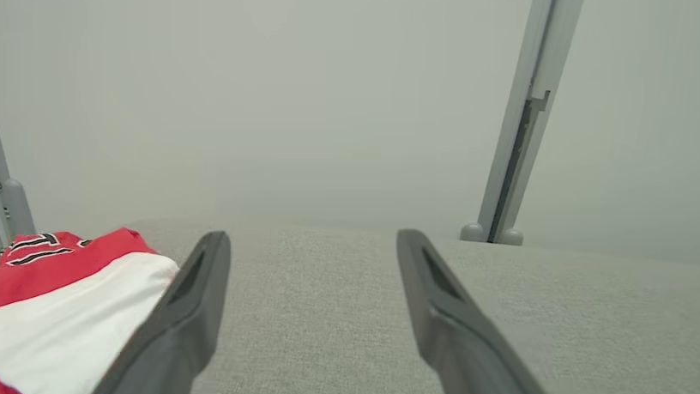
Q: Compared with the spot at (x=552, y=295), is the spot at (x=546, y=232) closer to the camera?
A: Nope
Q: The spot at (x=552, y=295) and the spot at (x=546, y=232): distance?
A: About 468mm, straight-line.
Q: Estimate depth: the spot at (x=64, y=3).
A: The spot at (x=64, y=3) sits about 695mm away.
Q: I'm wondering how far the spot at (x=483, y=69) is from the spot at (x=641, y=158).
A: 326mm
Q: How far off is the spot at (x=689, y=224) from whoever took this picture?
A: 804mm.
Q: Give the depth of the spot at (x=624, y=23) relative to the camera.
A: 677mm, roughly.
